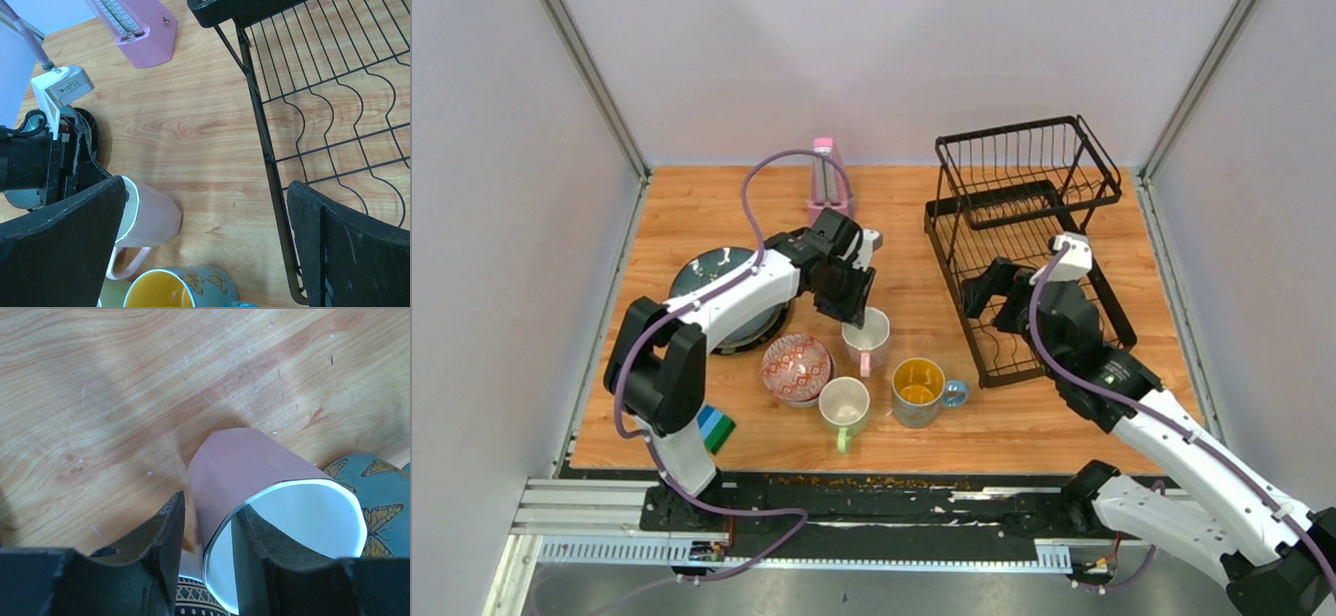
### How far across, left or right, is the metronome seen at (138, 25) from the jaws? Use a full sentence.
I need to move sideways to line up with the metronome seen at (138, 25), and the move is 13.1 centimeters left.

